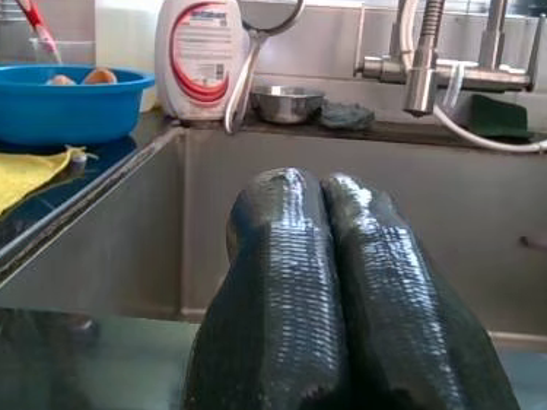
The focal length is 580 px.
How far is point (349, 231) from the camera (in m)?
0.077
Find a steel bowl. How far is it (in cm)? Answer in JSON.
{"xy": [279, 104], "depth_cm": 62.7}
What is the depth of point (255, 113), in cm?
64.4
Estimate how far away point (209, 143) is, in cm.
63.5
